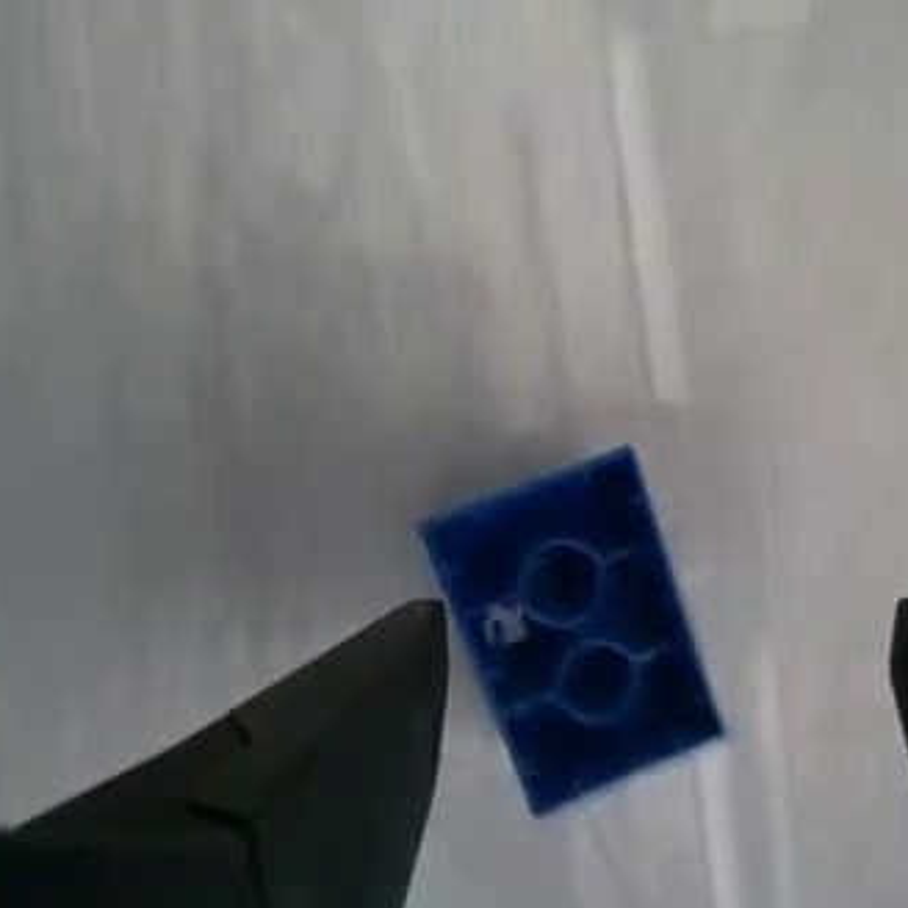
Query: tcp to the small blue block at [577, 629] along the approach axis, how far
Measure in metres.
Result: 0.025 m
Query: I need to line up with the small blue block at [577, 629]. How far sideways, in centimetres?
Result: left 1.1 cm
